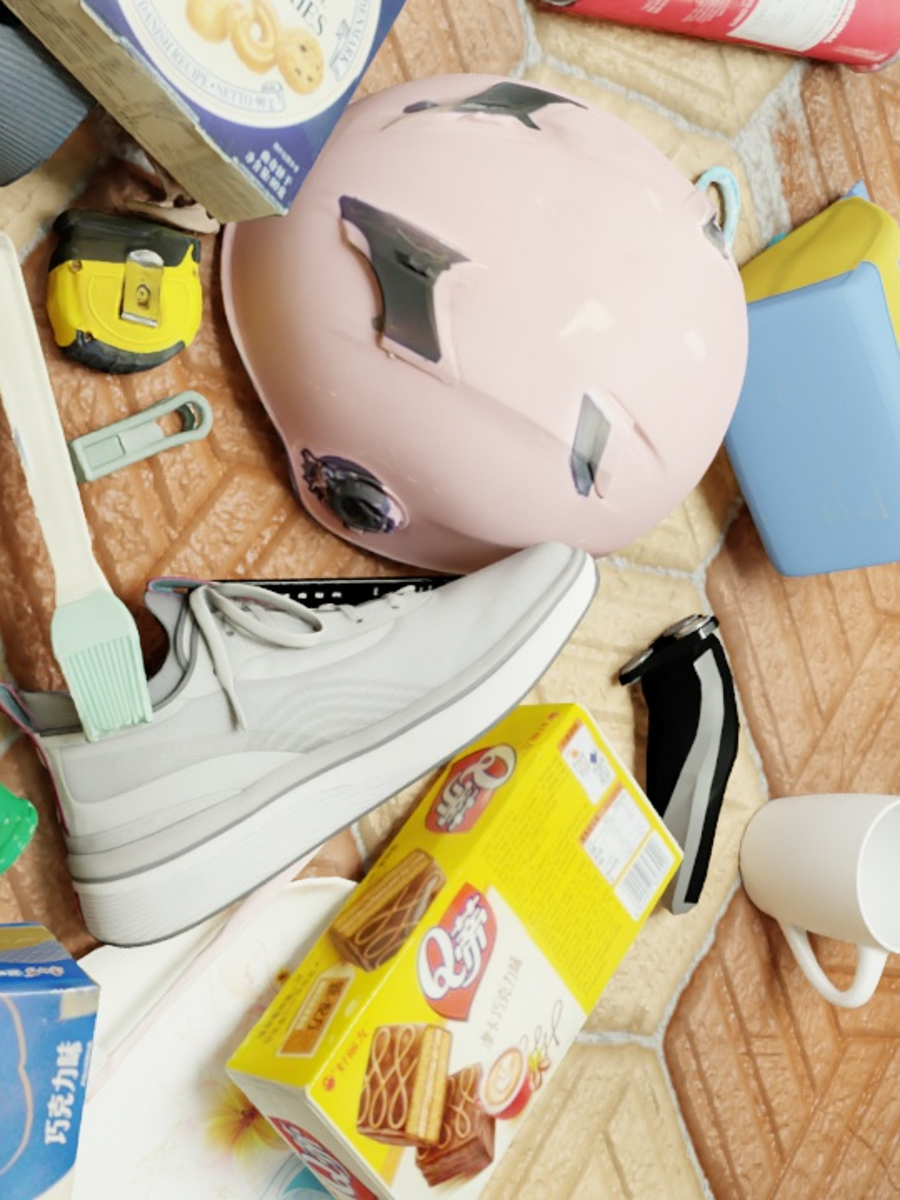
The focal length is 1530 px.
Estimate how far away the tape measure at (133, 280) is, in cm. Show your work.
Edges: (124, 213), (124, 373)
Actual size across the view ≈ 6.8 cm
Size in the image = 373 - 213 = 160 px
Distance from the camera = focal length × actual size / size in the image = 1530 × 6.8 / 160 = 65.0 cm
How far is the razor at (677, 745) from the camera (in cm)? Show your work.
Edges: (645, 648), (698, 903)
Actual size across the view ≈ 13.6 cm
Size in the image = √((698 - 645)² + (903 - 648)²) = 260 px
Distance from the camera = focal length × actual size / size in the image = 1530 × 13.6 / 260 = 80.0 cm
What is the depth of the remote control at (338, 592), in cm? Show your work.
Edges: (215, 584), (459, 578)
Actual size across the view ≈ 11.1 cm
Size in the image = √((459 - 215)² + (584 - 578)²) = 244 px
Distance from the camera = focal length × actual size / size in the image = 1530 × 11.1 / 244 = 69.6 cm
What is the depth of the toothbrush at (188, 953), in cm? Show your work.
Edges: (314, 849), (88, 1089)
Actual size across the view ≈ 14.2 cm
Size in the image = √((314 - 88)² + (1089 - 849)²) = 330 px
Distance from the camera = focal length × actual size / size in the image = 1530 × 14.2 / 330 = 65.8 cm
